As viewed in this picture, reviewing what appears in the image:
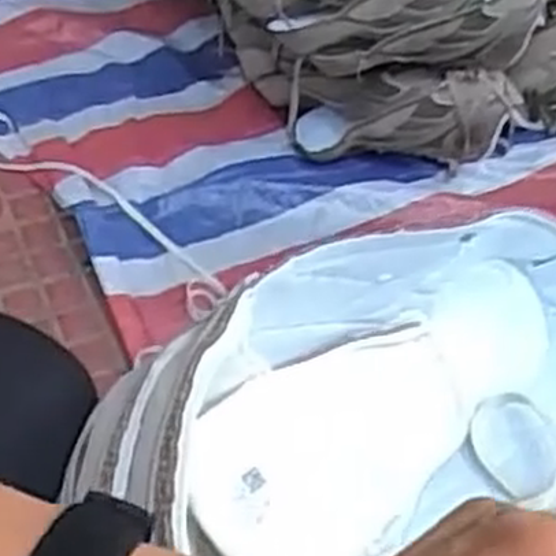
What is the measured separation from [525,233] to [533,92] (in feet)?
2.16

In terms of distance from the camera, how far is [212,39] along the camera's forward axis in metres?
1.24

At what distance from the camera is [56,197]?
106.1 cm

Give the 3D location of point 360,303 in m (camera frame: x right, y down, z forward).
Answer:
(0.038, 0.011, 0.479)

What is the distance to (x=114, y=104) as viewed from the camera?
3.882ft

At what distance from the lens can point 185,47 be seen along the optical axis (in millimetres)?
1243

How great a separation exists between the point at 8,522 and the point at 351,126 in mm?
859

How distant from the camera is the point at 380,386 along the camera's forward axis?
0.48 meters

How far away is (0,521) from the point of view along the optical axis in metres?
0.27

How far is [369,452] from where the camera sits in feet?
1.55

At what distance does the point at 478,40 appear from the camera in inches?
39.16

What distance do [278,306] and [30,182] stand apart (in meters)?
0.71

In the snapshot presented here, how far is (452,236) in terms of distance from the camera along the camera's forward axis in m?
0.47

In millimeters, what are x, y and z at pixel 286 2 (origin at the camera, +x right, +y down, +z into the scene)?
(9, -269, 997)

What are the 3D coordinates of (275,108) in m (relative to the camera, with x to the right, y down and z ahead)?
(-0.002, -0.192, 1.168)

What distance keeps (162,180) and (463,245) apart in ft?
2.19
